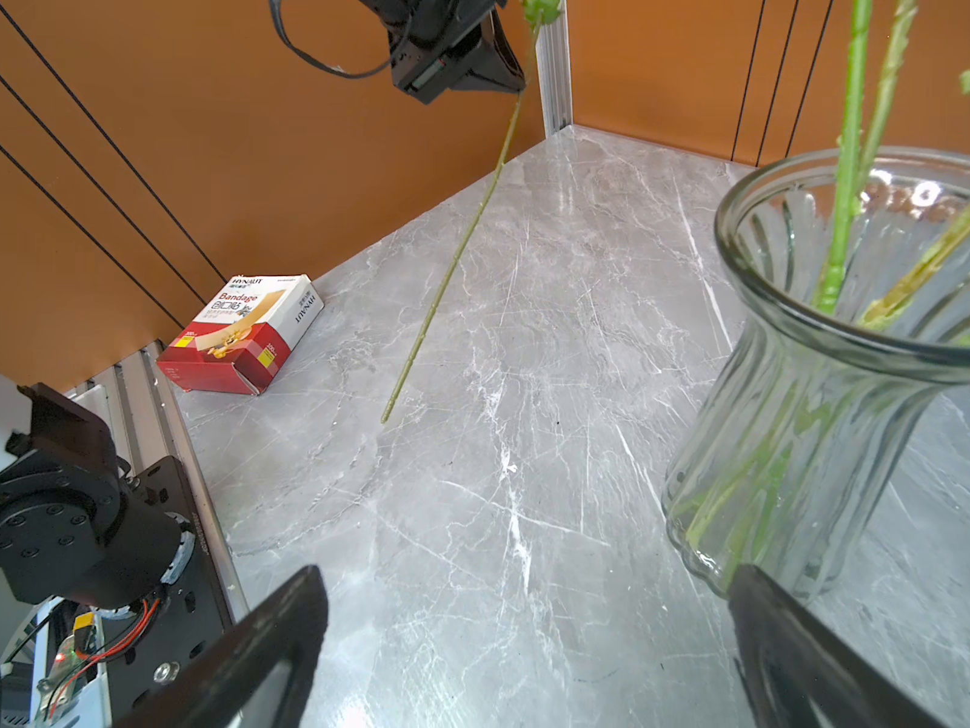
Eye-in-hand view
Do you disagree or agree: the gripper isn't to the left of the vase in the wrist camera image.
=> disagree
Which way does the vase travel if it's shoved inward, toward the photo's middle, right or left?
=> left
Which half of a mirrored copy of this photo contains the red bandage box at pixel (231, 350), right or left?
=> right
